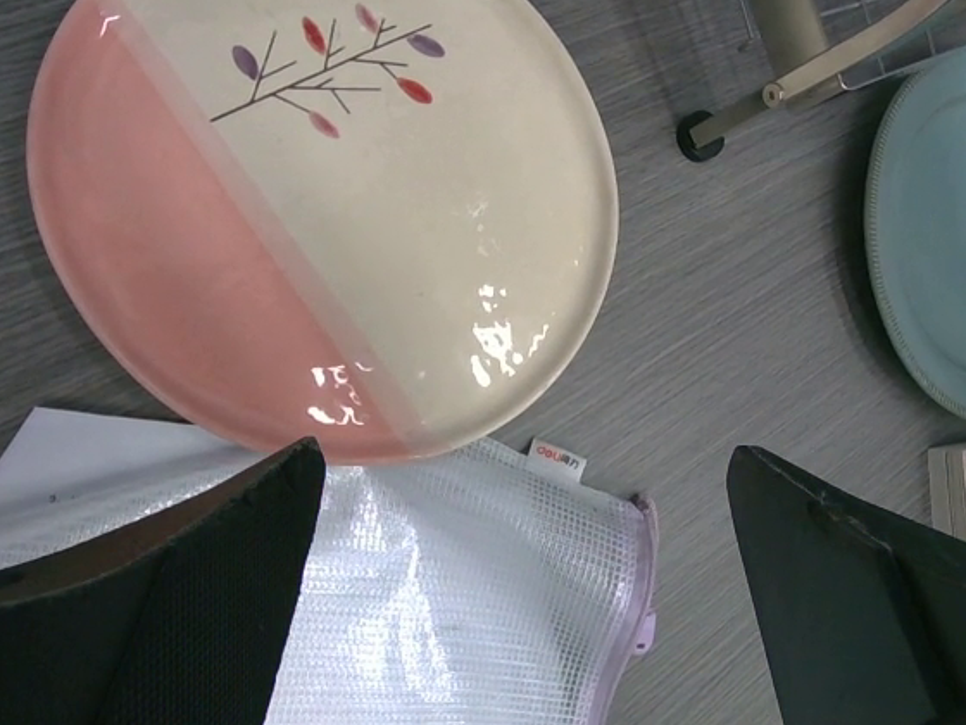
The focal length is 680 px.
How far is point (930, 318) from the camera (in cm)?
38.9
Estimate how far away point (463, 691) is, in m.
0.275
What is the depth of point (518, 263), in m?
0.285
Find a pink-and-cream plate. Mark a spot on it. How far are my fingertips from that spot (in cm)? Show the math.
Where the fingertips would meet: at (531, 456), depth ≈ 14.9 cm
Pink-and-cream plate: at (325, 192), depth ≈ 25.7 cm
Ahead = object depth - fingertip depth = 25.7 - 14.9 = 10.8 cm
Right of the fingertips ≈ -8.1 cm
Down from the fingertips ≈ -8.7 cm
Distance = √(ahead² + right² + down²) = √(10.8² + (-8.1)² + (-8.7)²) = 16.1 cm
